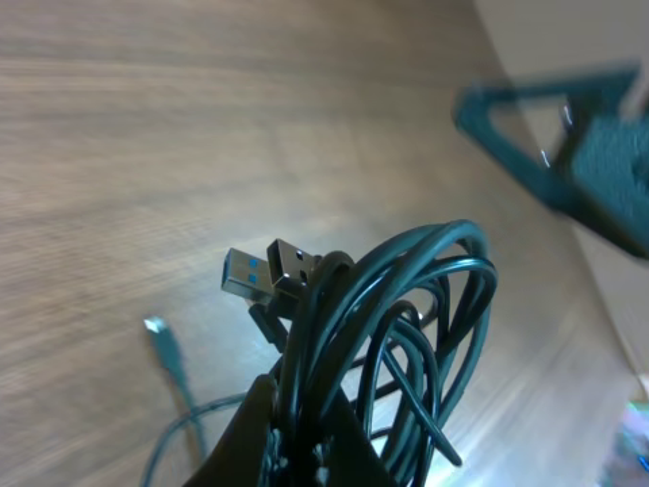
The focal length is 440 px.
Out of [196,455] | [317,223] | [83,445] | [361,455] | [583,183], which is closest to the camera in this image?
[361,455]

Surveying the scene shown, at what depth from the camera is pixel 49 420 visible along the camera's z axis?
0.20m

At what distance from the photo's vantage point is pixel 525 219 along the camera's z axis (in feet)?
2.10

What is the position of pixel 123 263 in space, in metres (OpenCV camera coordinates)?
(-0.118, 0.012, 0.251)

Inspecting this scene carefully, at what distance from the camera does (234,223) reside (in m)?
0.31

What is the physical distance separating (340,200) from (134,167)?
0.18 metres

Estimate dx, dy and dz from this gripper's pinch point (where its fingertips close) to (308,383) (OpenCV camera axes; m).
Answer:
(0.003, -0.007, -0.010)

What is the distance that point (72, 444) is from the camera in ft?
0.69

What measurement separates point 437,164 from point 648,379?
1.863 feet

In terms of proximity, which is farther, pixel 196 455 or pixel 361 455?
pixel 196 455

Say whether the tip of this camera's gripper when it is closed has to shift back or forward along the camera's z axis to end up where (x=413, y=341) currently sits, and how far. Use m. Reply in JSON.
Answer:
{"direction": "forward", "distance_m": 0.028}

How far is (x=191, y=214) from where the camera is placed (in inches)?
11.42

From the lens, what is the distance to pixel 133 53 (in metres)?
0.30

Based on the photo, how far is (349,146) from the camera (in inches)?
16.67

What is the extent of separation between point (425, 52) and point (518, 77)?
26.4cm

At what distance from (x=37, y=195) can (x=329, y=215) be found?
0.22 meters

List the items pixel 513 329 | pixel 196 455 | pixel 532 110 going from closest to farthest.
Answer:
1. pixel 196 455
2. pixel 513 329
3. pixel 532 110

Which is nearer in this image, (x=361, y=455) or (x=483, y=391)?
(x=361, y=455)

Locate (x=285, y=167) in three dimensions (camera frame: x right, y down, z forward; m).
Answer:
(-0.032, -0.063, 0.361)

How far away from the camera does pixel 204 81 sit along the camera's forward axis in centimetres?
33.1

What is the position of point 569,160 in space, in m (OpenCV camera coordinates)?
(0.065, -0.022, 0.120)

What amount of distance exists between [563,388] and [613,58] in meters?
0.49

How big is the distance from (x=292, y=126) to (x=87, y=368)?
250 millimetres

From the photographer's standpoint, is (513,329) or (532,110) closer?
(513,329)

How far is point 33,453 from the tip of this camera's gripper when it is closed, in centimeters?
17.9

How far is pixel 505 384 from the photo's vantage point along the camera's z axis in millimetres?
482

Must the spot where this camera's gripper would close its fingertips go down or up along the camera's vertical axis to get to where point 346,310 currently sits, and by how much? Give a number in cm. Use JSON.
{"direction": "up", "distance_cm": 1.9}
